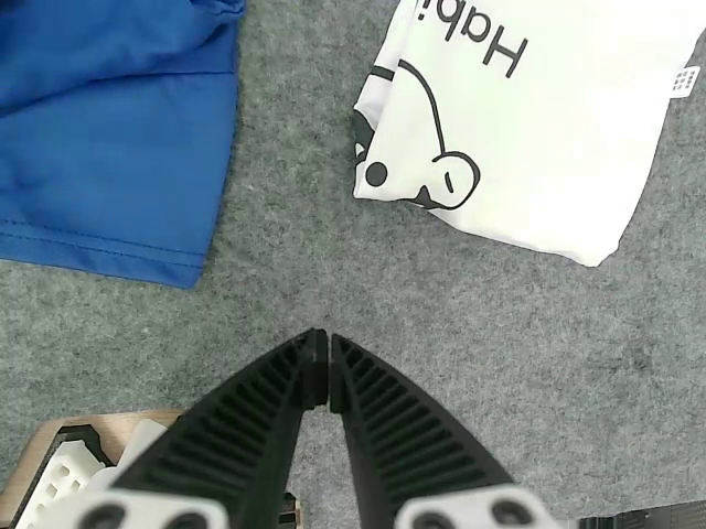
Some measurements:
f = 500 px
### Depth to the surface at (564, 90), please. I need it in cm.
23.3

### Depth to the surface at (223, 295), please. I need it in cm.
24.7

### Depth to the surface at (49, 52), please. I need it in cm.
20.3

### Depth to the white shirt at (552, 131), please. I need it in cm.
23.4

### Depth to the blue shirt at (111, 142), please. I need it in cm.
22.0

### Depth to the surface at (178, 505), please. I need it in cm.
7.1

